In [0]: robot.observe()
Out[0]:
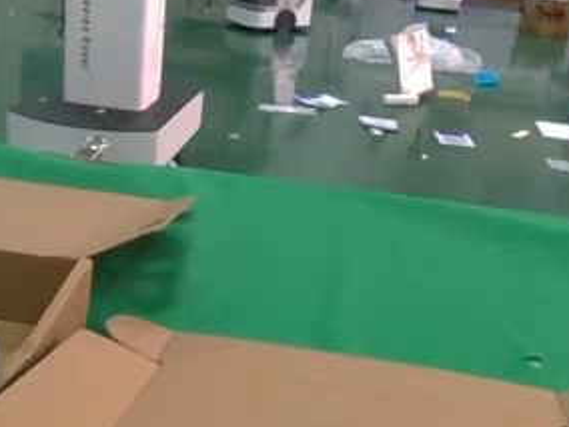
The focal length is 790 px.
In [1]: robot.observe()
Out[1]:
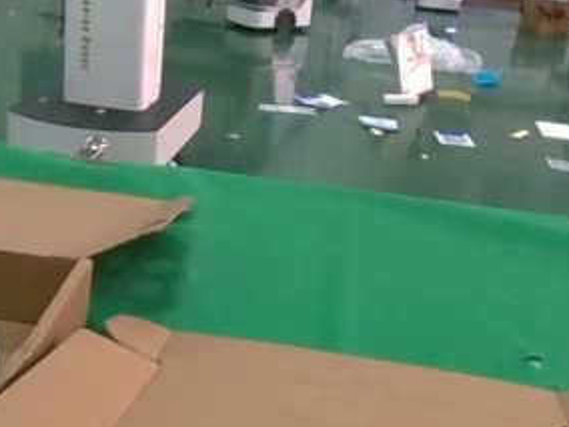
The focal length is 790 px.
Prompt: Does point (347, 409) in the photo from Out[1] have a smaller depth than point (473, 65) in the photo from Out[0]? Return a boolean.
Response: true

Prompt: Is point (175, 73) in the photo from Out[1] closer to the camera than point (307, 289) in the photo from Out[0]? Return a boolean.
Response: false

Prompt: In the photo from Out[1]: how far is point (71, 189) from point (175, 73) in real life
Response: 3.65 meters

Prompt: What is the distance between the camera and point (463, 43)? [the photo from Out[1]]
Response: 5.71 meters

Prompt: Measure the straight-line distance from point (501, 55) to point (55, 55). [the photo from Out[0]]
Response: 3.01 meters

